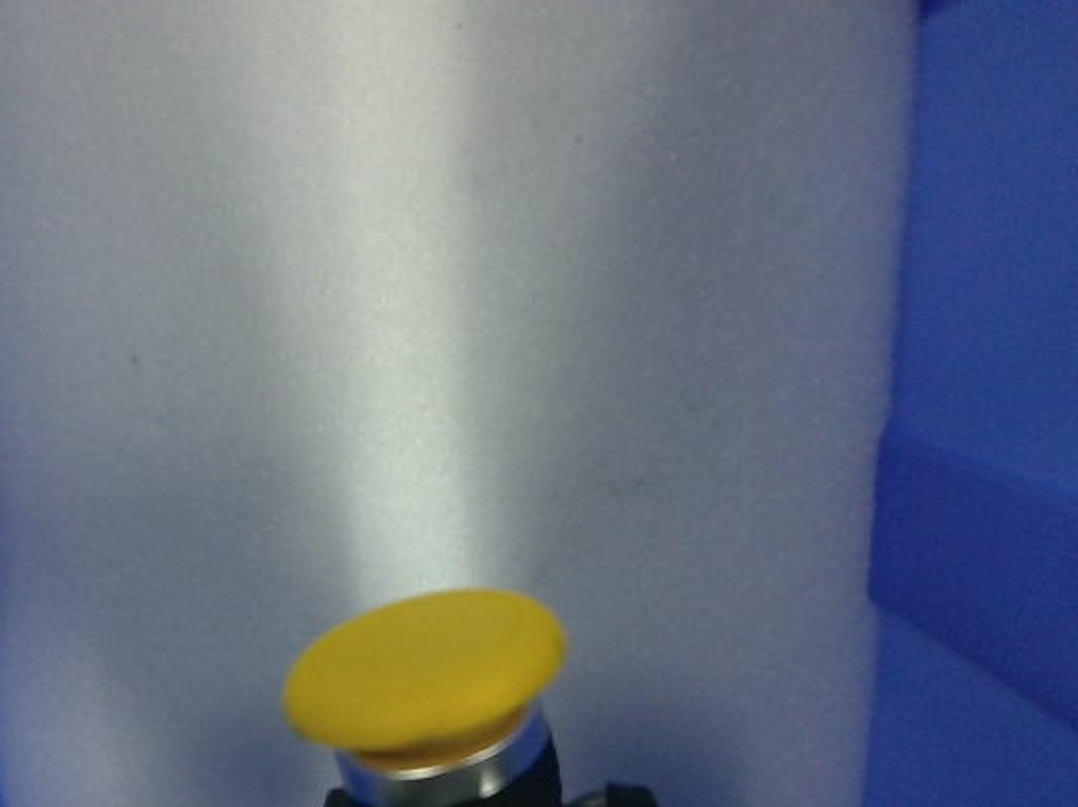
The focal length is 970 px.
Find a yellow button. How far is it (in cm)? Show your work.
Location: (419, 681)
Endpoints: (285, 706), (563, 654)
Span in the image = √((563 - 285)² + (706 - 654)²) = 283 px
Actual span ≈ 4.2 cm
Distance = focal length × actual span / span in the image = 970 × 4.2 / 283 = 14.4 cm
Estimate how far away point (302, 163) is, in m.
0.169
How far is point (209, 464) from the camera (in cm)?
18.1
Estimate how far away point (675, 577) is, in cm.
18.9
